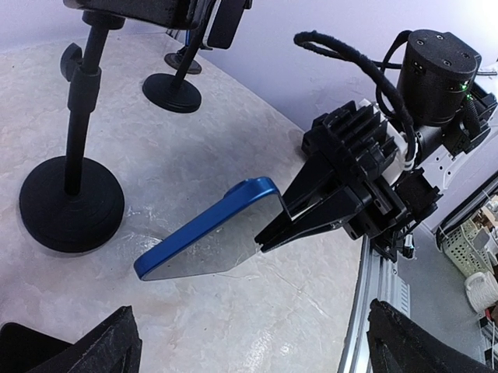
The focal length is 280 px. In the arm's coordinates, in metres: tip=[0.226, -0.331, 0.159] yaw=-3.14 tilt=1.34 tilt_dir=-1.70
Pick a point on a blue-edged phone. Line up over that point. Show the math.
Blue-edged phone: pixel (177, 256)
Where the gripper would land: (163, 372)
Offset right in the picture ≈ -0.032 m, ignoring height (the point only appears right of the landing spot because of the viewpoint)
Offset up in the picture ≈ 0.022 m
Picture right, in the arm's axes = (cos(yaw), sin(yaw)) = (cos(-3.14), sin(-3.14)) = (-1.000, -0.002)
Picture up, in the arm's axes = (-sin(yaw), cos(yaw)) = (0.002, -1.000)
Move = offset right × picture right + offset up × picture up = -0.032 × (-1.000, -0.002) + 0.022 × (0.002, -1.000) = (0.032, -0.022) m
Goal = tip + move = (0.226, -0.331) + (0.032, -0.022) = (0.258, -0.353) m
Length of the move = √(0.032² + (-0.022)²) = 0.039 m
Lined up to begin with (within 0.02 m)? 0.039 ≥ 0.02, so no
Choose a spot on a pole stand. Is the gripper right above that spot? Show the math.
Pole stand: pixel (71, 198)
Where the gripper would land: (163, 372)
Offset right in the picture ≈ -0.123 m
Offset up in the picture ≈ 0.124 m
Picture right, in the arm's axes = (cos(yaw), sin(yaw)) = (cos(-3.14), sin(-3.14)) = (-1.000, -0.002)
Picture up, in the arm's axes = (-sin(yaw), cos(yaw)) = (0.002, -1.000)
Move = offset right × picture right + offset up × picture up = -0.123 × (-1.000, -0.002) + 0.124 × (0.002, -1.000) = (0.123, -0.124) m
Goal = tip + move = (0.226, -0.331) + (0.123, -0.124) = (0.349, -0.455) m
Length of the move = √(0.123² + (-0.124)²) = 0.175 m
Lined up (within 0.02 m)? 0.175 ≥ 0.02, so no
